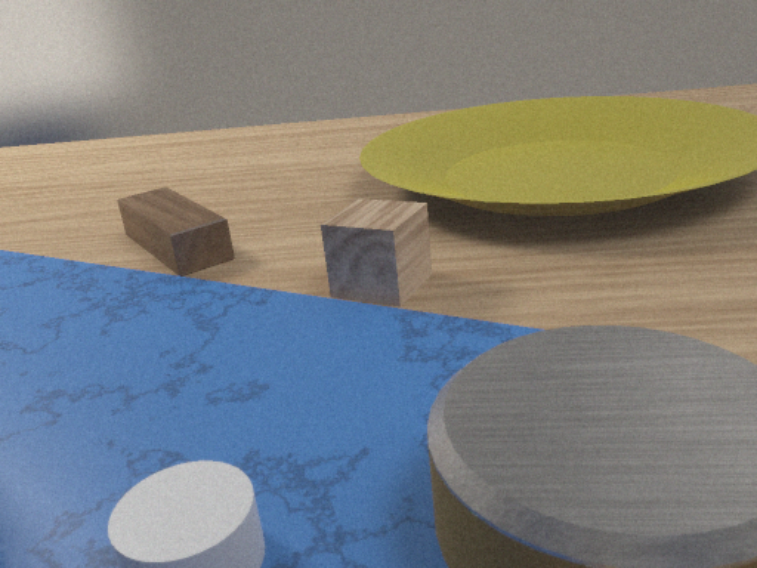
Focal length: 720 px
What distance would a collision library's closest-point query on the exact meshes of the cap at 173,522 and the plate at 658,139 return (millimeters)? 193
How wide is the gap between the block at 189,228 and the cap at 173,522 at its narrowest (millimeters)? 175
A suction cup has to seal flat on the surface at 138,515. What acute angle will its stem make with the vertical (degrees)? 0
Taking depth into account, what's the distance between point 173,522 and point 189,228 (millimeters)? 202
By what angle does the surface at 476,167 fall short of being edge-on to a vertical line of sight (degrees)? 90
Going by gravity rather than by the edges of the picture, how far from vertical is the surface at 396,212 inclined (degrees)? 90
